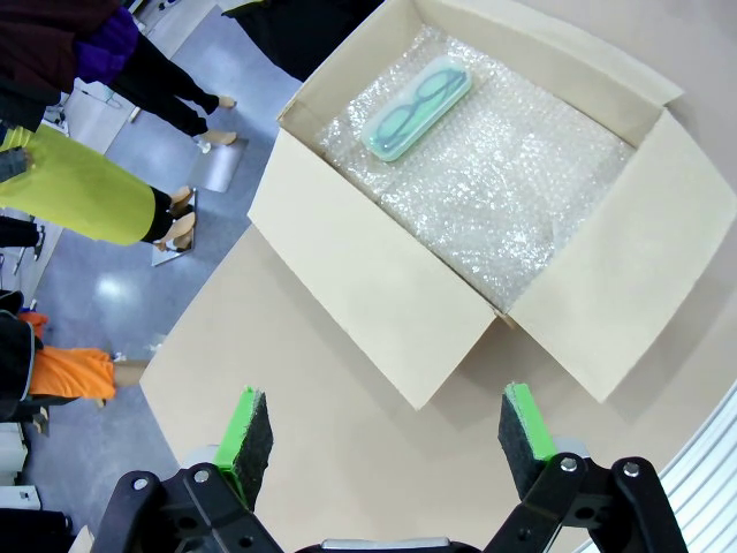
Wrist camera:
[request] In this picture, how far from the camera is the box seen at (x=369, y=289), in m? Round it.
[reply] About 0.41 m.
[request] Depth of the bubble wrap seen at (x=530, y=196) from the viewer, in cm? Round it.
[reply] About 42 cm.
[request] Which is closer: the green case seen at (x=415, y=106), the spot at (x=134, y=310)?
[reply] The green case seen at (x=415, y=106).
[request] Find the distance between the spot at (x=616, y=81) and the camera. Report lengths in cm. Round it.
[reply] About 32 cm.
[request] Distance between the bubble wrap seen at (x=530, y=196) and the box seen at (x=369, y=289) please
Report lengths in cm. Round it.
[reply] About 20 cm.
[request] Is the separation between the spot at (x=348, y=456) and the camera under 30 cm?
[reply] No.
